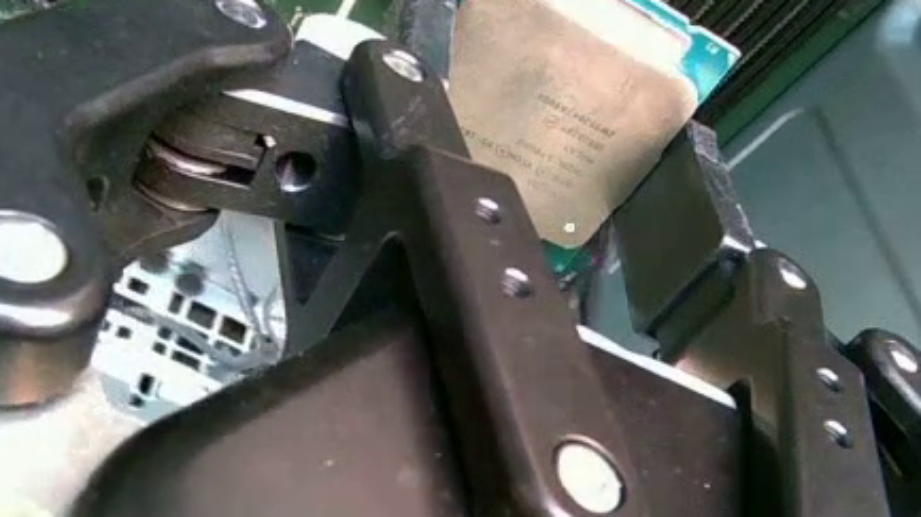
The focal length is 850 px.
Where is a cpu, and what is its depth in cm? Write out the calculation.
Location: (575, 64)
Endpoints: (453, 27), (657, 154)
Apparent size = √((657 − 453)² + (154 − 27)²) = 240 px
Real size ≈ 4.6 cm
Distance from the camera = focal length × real size ÷ apparent size = 850 × 4.6 ÷ 240 = 16.3 cm
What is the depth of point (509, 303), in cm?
8.3
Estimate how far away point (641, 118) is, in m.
0.156
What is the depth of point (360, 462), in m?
0.070
